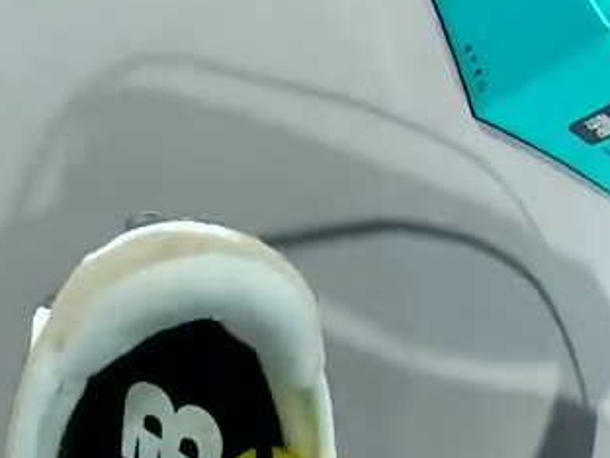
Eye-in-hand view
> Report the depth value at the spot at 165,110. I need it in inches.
Around 7.7 inches.
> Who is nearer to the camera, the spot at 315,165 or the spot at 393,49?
It's the spot at 315,165.
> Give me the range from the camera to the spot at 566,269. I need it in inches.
12.3 inches, roughly.
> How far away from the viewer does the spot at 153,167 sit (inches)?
7.2 inches.
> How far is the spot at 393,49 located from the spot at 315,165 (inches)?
Close to 5.5 inches.
